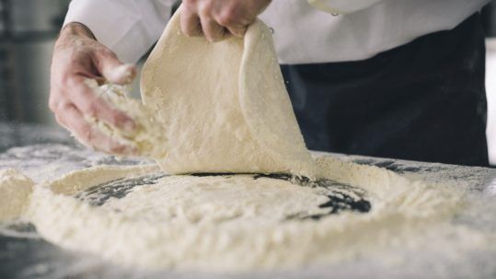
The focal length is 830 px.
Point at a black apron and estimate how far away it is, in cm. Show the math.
Pixel: (399, 99)
Edge pixels: (294, 110), (484, 92)
Size in the image = sqrt((484 - 294)^2 + (110 - 92)^2) = 191 px
True size ≈ 29.0 cm
Distance = focal length * true size / size in the image = 830 * 29.0 / 191 = 126.0 cm
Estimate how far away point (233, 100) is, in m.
1.00
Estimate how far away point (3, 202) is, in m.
0.91
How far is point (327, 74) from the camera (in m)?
1.28
